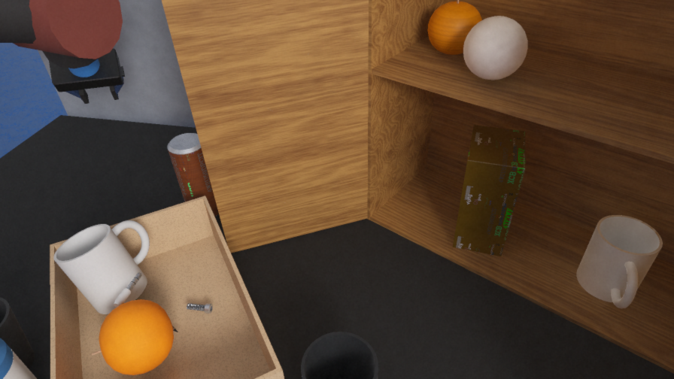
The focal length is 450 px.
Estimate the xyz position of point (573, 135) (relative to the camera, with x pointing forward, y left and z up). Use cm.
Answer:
(60.0, -31.4, 7.1)

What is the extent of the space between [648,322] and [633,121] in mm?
259

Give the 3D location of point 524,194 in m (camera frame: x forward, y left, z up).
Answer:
(0.695, -0.289, -0.008)

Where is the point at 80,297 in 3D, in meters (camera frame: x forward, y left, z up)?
(0.599, 0.340, -0.143)

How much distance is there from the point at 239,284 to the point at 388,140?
28.9 cm

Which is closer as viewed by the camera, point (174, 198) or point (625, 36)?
point (625, 36)

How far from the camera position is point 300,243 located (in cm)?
66.6

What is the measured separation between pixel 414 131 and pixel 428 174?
0.332 feet

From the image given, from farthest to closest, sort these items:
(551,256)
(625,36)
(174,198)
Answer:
(174,198)
(551,256)
(625,36)

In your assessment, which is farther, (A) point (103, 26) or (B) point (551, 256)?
(B) point (551, 256)

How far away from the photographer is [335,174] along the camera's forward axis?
627mm

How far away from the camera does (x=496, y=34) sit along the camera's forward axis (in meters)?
0.464

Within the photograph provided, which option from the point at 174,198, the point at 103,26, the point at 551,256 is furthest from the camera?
the point at 174,198

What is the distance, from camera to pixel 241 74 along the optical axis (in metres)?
0.501

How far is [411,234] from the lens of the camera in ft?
2.177

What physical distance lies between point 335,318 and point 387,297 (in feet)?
0.241

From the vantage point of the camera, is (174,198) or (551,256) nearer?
(551,256)

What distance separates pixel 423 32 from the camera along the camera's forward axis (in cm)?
60.9

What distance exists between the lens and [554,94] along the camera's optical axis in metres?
0.478

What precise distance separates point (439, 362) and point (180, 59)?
1.425 feet

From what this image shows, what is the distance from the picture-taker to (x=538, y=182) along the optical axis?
2.194 feet

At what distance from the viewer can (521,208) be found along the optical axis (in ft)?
2.289

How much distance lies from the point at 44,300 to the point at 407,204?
1.729ft
